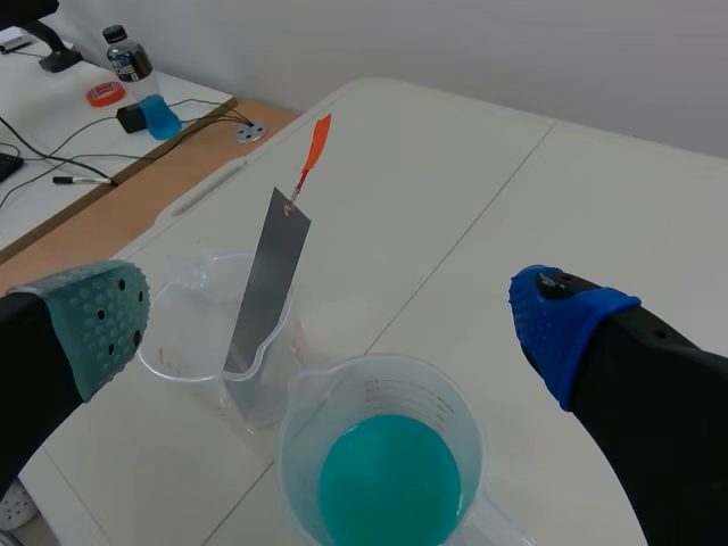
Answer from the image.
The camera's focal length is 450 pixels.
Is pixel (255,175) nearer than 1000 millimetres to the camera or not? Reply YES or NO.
YES.
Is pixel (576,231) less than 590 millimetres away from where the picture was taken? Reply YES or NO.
YES.
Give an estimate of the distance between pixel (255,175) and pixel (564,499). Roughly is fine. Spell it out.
Four hundred six millimetres.
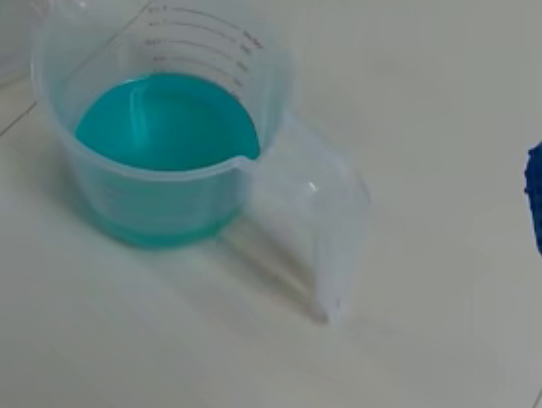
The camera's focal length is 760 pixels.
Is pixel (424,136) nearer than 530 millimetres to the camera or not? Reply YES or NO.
YES.
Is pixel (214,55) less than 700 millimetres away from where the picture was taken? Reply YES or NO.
YES.
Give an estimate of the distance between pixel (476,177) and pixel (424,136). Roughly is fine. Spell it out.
Thirty-two millimetres.
